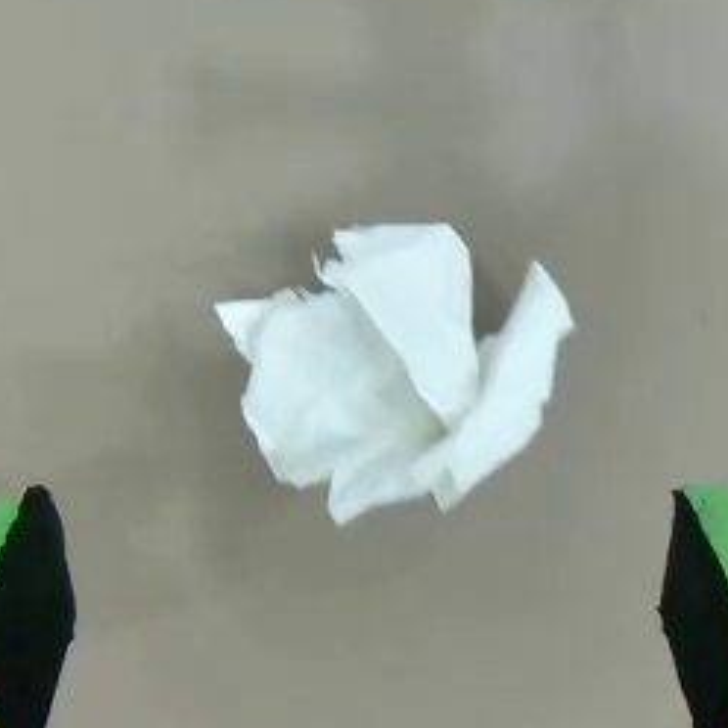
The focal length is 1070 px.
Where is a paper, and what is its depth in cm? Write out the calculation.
Position in the image: (377, 403)
Edges: (263, 450), (548, 274)
Apparent span = √((548 - 263)² + (450 - 274)²) = 335 px
Actual span ≈ 6.1 cm
Distance from the camera = focal length · actual span / apparent span = 1070 · 6.1 / 335 = 19.5 cm
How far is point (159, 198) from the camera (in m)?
0.206
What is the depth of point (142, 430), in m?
0.214
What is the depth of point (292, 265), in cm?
20.8
